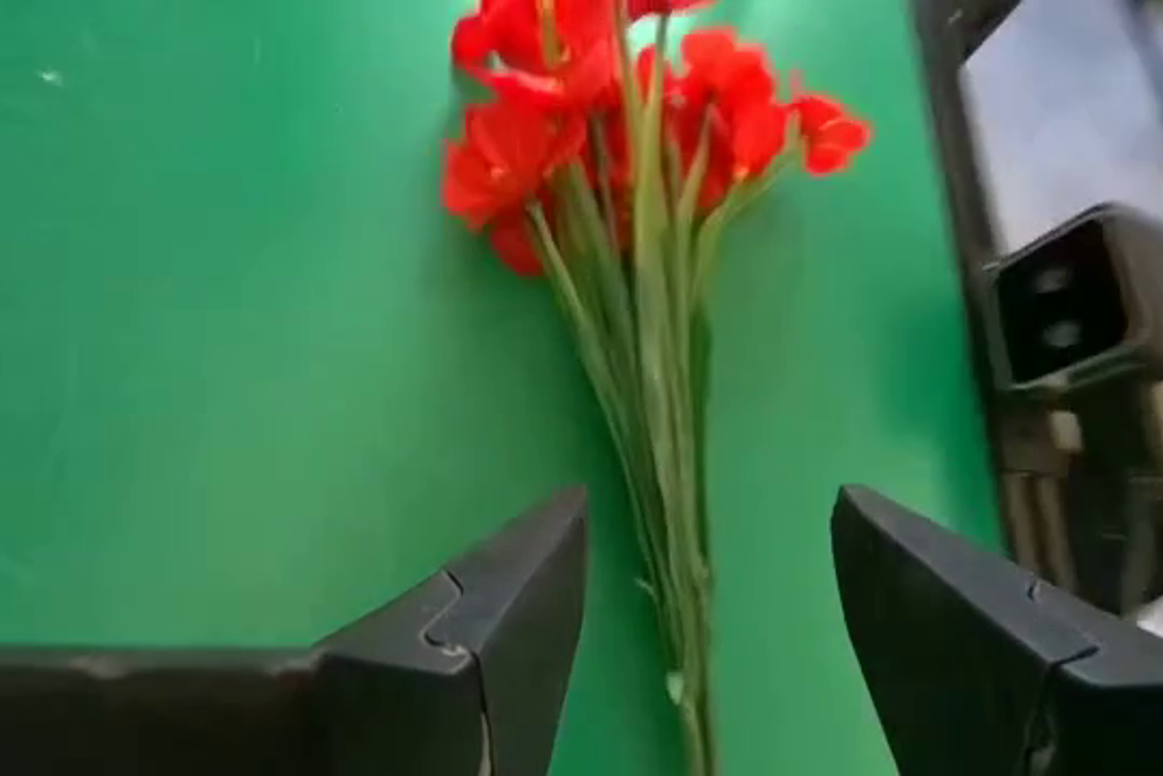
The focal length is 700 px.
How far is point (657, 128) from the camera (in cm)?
17.8
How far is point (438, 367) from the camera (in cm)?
16.5
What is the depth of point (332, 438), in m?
0.152
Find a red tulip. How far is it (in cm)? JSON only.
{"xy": [517, 147], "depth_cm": 16.5}
